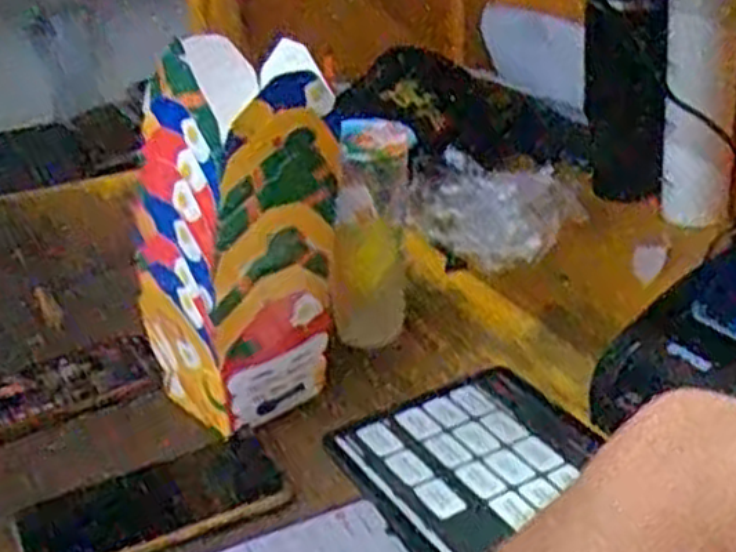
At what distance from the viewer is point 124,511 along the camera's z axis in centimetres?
74.5

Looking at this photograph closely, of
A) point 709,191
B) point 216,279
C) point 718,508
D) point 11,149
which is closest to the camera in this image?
point 718,508

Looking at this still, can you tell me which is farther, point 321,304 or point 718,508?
point 321,304

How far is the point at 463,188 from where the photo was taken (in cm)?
103.8

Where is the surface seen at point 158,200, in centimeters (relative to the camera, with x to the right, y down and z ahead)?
(-14.0, -5.0, 69.3)

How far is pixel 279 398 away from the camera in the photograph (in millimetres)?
773

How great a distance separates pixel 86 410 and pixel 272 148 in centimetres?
27.1

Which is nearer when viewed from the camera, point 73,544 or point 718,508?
point 718,508

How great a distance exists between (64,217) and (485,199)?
1.468 ft

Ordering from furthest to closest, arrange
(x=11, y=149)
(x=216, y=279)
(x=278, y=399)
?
(x=11, y=149)
(x=278, y=399)
(x=216, y=279)

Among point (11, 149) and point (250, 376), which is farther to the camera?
point (11, 149)

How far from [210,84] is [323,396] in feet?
0.85

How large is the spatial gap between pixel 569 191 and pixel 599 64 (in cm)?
14.1

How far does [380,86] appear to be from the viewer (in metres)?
1.16

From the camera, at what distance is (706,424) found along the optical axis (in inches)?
5.18

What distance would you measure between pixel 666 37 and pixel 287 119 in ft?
1.53

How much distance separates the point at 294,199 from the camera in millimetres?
696

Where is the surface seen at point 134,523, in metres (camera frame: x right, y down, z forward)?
(-0.166, 0.177, 0.746)

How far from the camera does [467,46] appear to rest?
1329 mm

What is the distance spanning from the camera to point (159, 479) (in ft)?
2.47

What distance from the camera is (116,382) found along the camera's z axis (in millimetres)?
815

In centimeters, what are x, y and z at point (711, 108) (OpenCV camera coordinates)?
(34.3, -16.7, 102.0)

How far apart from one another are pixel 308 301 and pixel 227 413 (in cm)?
9.9
